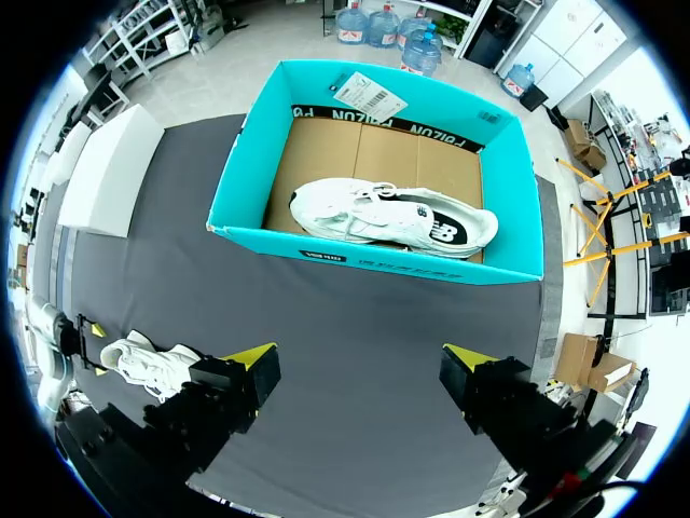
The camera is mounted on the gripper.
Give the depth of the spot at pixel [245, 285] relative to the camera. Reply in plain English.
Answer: In this image, the depth of the spot at pixel [245, 285] is roughly 34.0 centimetres.
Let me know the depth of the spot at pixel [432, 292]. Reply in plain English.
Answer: The camera sees the spot at pixel [432, 292] at a depth of 36.7 centimetres.
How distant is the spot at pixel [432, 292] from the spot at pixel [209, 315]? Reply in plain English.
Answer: A straight line from the spot at pixel [209, 315] to the spot at pixel [432, 292] would be 39.1 centimetres long.
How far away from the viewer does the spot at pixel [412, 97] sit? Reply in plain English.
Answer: The spot at pixel [412, 97] has a depth from the camera of 29.2 centimetres.
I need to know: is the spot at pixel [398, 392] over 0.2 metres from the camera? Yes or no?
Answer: Yes.
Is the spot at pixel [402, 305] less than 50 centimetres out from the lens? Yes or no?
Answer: Yes.
